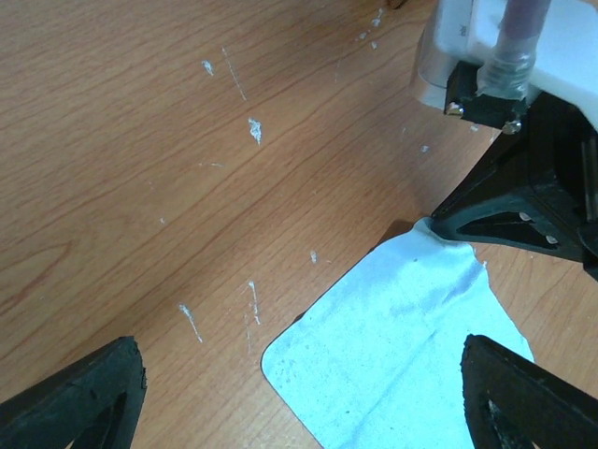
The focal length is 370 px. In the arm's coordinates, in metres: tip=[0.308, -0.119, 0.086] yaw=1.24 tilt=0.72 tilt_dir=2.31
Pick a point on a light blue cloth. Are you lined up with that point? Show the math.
Light blue cloth: pixel (366, 369)
Where the gripper would land if lowered straight down: (234, 332)
Error right in the image ~ 0.070 m
Error up in the image ~ -0.022 m
Image right, in the arm's axes = (cos(yaw), sin(yaw)) = (cos(1.24), sin(1.24)) = (0.325, 0.946)
Image up, in the arm's axes = (-sin(yaw), cos(yaw)) = (-0.946, 0.325)
Move = error right * image right + error up * image up = 0.070 * (0.325, 0.946) + (-0.022) * (-0.946, 0.325) = (0.044, 0.059) m
Goal = tip + move = (0.308, -0.119) + (0.044, 0.059) = (0.352, -0.060) m
Length of the move = sqrt(0.044**2 + 0.059**2) = 0.074 m
Lined up (within 0.02 m)? 0.074 >= 0.02, so no
